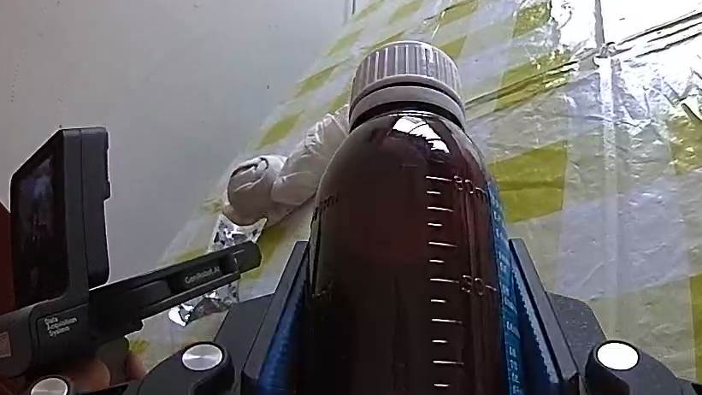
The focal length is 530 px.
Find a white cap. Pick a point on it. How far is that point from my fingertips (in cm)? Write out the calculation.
Where the fingertips would meet: at (410, 275), depth ≈ 12.9 cm
White cap: at (405, 68), depth ≈ 13.1 cm
Ahead = object depth - fingertip depth = 13.1 - 12.9 = 0.2 cm
Right of the fingertips ≈ -0.1 cm
Down from the fingertips ≈ -5.2 cm
Straight-line distance = sqrt(ahead^2 + right^2 + down^2) = sqrt(0.2^2 + (-0.1)^2 + (-5.2)^2) = 5.2 cm
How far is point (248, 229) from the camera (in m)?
0.436
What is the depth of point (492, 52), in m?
0.437
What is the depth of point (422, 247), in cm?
9.5
